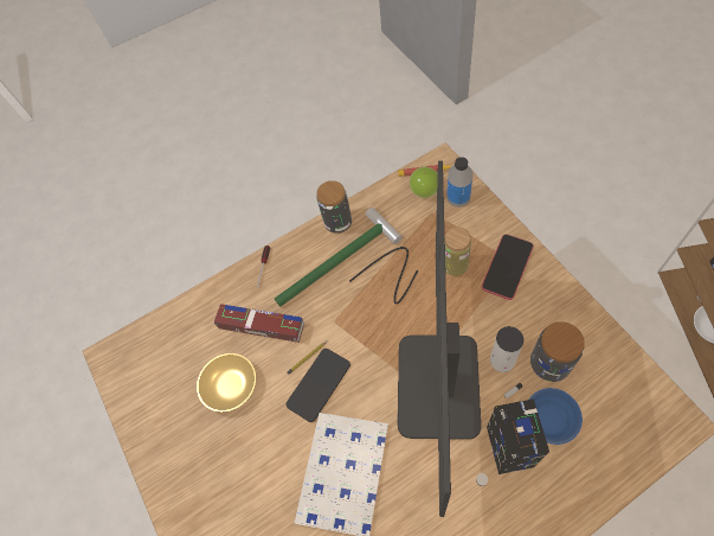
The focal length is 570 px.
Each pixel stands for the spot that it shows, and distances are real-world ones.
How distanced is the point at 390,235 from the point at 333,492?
58.2 centimetres

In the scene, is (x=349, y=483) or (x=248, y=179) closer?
(x=349, y=483)

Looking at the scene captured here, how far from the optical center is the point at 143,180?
247.9 centimetres

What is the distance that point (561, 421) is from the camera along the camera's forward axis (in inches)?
44.85

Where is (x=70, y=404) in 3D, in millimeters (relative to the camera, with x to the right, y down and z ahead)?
(-989, 473, 2038)

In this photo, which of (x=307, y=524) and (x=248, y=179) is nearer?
(x=307, y=524)

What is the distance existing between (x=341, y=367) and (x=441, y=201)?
487 mm

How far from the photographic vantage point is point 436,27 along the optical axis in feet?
7.53

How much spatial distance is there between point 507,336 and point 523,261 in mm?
274

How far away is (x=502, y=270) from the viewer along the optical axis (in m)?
1.30

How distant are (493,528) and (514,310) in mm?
451

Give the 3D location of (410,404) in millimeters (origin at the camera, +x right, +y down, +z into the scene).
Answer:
(111, 283, 1183)

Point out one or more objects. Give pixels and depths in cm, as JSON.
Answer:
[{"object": "phone", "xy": [317, 384], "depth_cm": 122.8}, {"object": "box", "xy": [516, 436], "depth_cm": 97.9}]

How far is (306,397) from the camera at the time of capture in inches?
47.93

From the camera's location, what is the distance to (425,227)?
1.39 m

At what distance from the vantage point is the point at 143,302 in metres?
2.20

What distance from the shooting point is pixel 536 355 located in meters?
1.14
